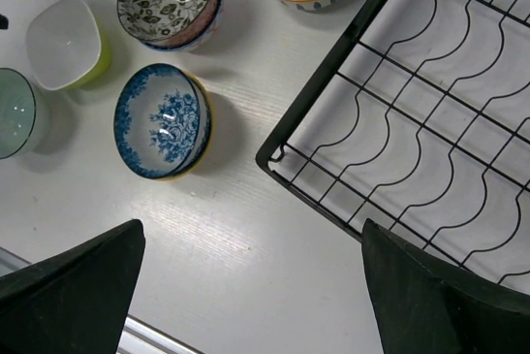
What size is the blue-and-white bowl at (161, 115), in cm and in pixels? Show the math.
Physical size ≈ 11.8 cm
Edges: (141, 176), (177, 68)
Size in pixels = sqrt((177 - 141)^2 + (176 - 68)^2) = 114 px
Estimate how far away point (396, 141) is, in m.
0.38
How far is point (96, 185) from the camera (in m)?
0.49
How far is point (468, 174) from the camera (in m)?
0.36
